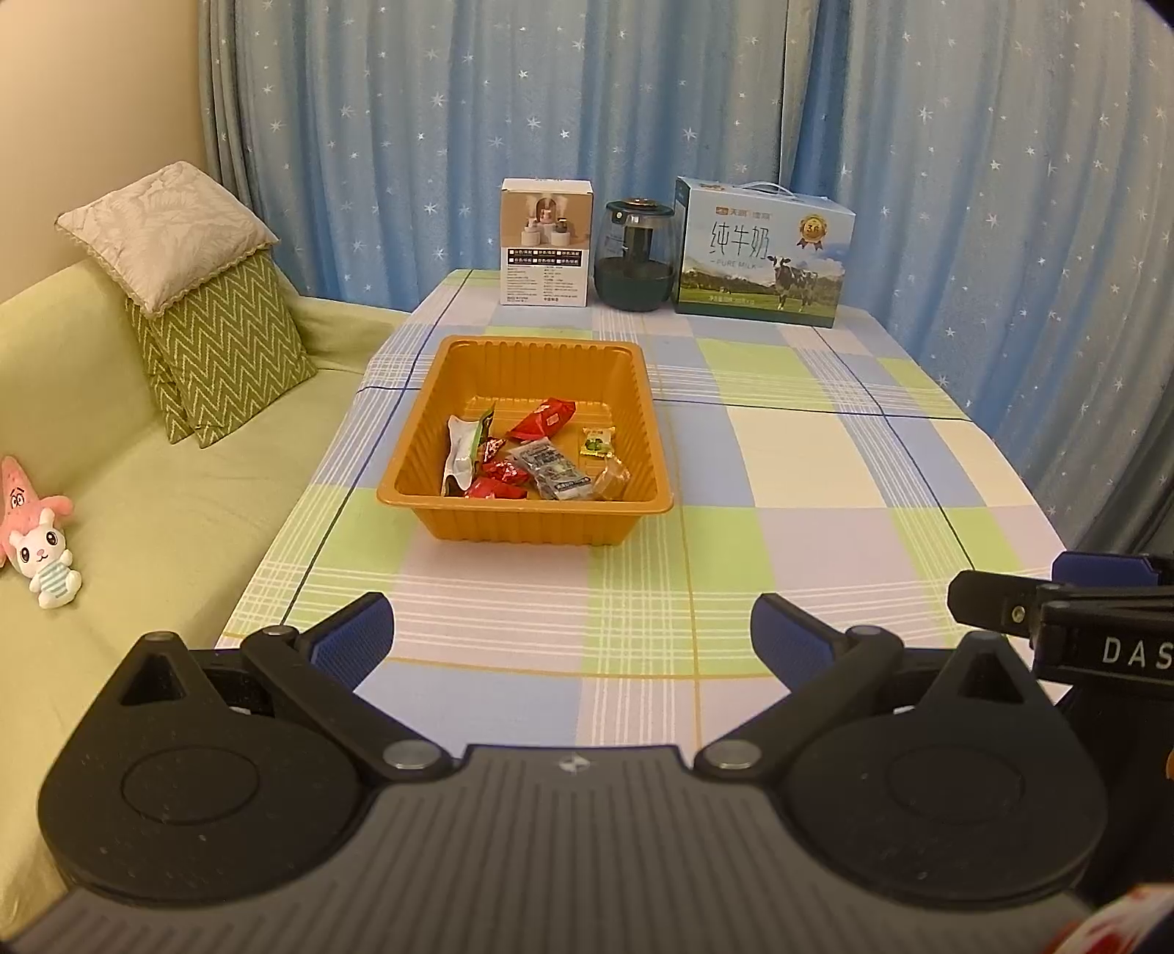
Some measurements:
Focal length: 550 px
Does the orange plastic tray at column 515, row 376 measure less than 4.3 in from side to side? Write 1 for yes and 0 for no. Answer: 0
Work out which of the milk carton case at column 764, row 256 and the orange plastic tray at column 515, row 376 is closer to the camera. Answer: The orange plastic tray.
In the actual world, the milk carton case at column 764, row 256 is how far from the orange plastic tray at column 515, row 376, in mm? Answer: 455 mm.
